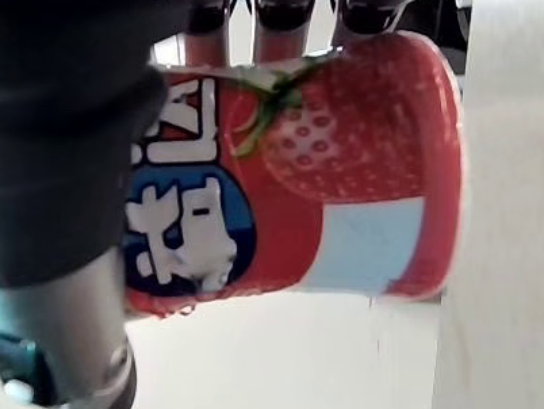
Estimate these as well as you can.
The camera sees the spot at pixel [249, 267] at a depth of 10 centimetres.
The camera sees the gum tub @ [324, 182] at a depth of 9 centimetres.
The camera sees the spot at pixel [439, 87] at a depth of 10 centimetres.
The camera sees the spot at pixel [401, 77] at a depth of 10 centimetres.
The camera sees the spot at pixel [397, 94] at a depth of 10 centimetres.
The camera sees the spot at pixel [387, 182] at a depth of 10 centimetres.
